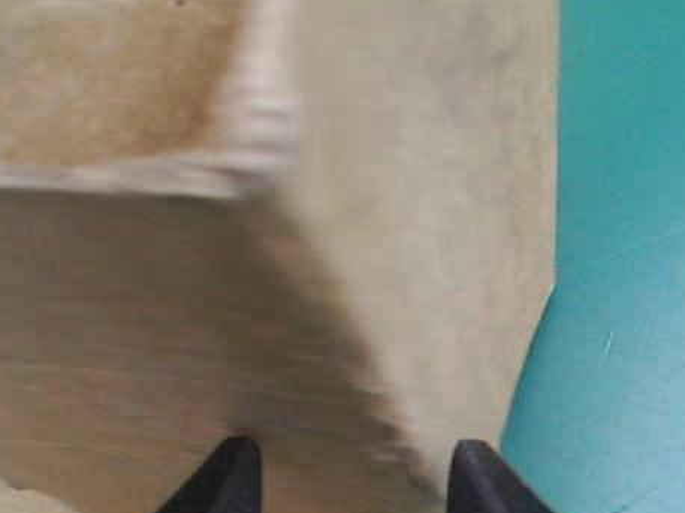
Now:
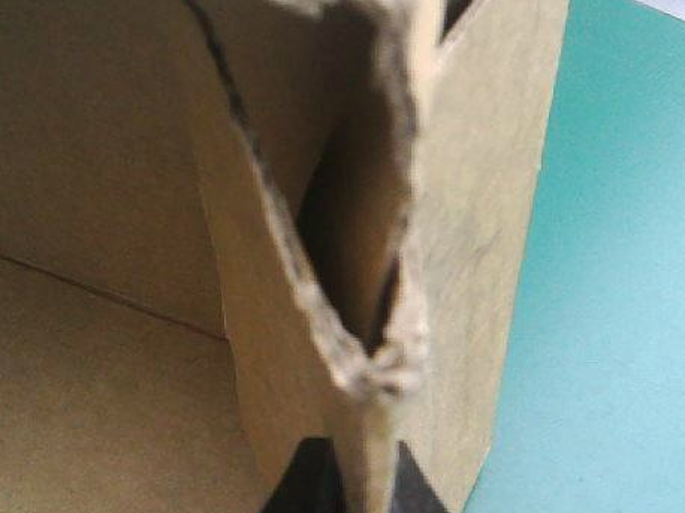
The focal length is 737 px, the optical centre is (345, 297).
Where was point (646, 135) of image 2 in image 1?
out of view
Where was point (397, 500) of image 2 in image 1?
on the gripper
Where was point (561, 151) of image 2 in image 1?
out of view
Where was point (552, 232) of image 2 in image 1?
out of view
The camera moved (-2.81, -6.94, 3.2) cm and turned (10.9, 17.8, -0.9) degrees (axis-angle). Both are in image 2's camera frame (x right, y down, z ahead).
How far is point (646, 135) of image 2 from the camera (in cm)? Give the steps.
Match in image 1: out of view, so can't triangulate
Depth ~ 37.4 cm
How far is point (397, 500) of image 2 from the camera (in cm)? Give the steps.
Match in image 1: it moves with the camera, so can't triangulate
Depth ~ 9.6 cm
